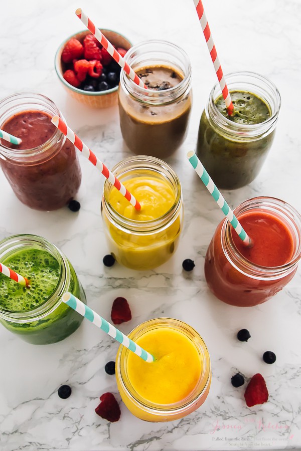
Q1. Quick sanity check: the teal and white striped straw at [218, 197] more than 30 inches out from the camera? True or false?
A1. false

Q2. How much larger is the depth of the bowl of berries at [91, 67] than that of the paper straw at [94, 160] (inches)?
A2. The extra depth of the bowl of berries at [91, 67] over the paper straw at [94, 160] is 6.4 inches.

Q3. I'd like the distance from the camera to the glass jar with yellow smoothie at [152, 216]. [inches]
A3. Relative to the camera, the glass jar with yellow smoothie at [152, 216] sits at a depth of 27.3 inches.

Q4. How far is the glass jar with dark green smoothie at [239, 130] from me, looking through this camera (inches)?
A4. The camera is separated from the glass jar with dark green smoothie at [239, 130] by 27.4 inches.

